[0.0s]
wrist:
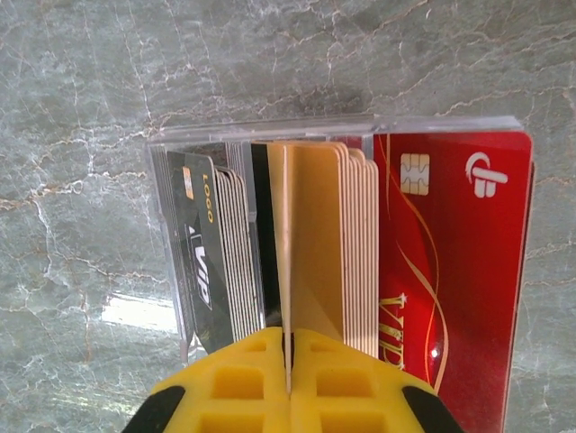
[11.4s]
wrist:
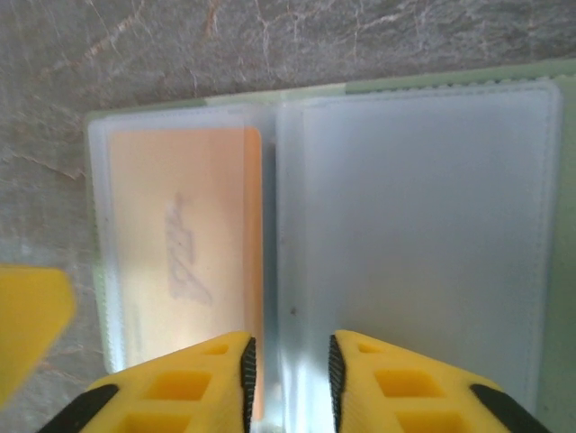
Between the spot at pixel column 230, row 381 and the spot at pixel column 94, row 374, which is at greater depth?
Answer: spot at pixel column 94, row 374
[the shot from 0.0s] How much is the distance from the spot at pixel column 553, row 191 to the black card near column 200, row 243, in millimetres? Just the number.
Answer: 142
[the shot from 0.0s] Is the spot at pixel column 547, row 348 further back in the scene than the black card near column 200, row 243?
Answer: Yes
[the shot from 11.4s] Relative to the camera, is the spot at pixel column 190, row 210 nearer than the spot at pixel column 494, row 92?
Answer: No
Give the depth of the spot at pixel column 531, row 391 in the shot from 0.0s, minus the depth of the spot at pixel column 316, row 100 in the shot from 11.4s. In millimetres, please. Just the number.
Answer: 78
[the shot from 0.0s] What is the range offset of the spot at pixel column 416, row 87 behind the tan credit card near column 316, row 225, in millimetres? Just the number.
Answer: 43
